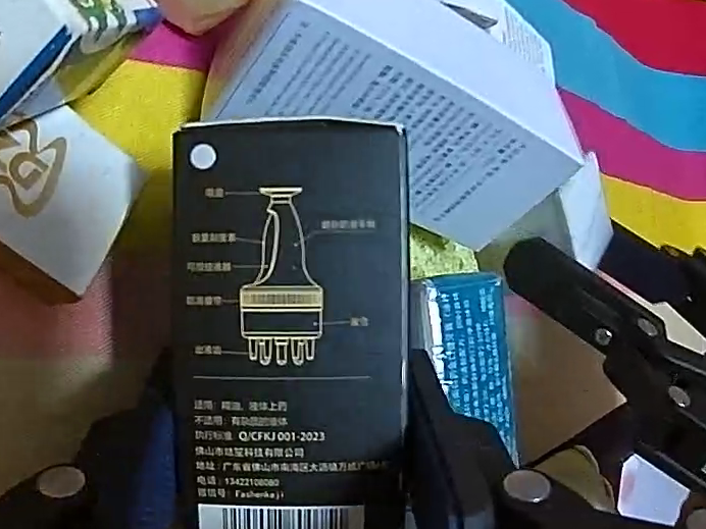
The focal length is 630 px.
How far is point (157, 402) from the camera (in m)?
0.096
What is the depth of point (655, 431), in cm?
12.6
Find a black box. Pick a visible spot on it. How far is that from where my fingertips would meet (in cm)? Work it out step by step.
Where the fingertips would meet: at (288, 365), depth: about 13.1 cm
Black box: at (292, 214), depth: about 9.6 cm
Forward = object depth - fingertip depth = 9.6 - 13.1 = -3.5 cm
Right of the fingertips: about 0.1 cm
Down from the fingertips: about -3.3 cm
Straight-line distance = sqrt(forward^2 + right^2 + down^2) = sqrt((-3.5)^2 + 0.1^2 + (-3.3)^2) = 4.8 cm
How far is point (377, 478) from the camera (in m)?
0.093
